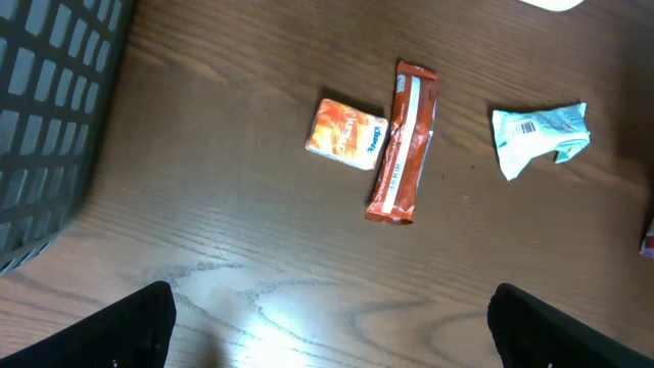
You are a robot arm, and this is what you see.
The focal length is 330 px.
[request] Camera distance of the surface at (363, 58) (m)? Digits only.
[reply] 0.362
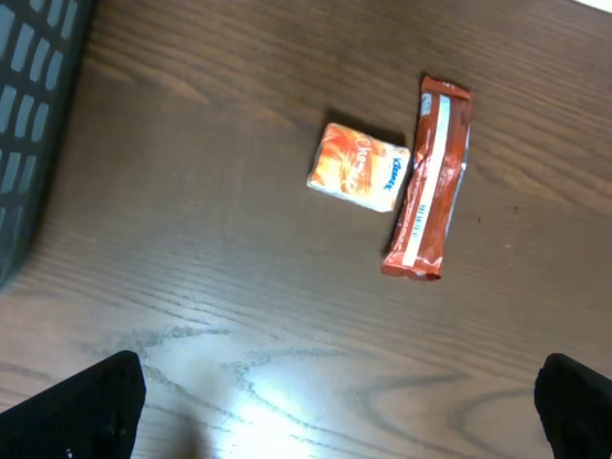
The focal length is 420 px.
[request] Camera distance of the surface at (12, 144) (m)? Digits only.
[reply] 0.277
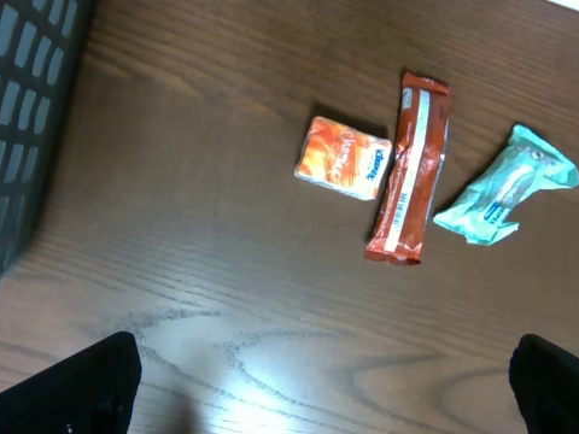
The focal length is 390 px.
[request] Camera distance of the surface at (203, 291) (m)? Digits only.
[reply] 0.362
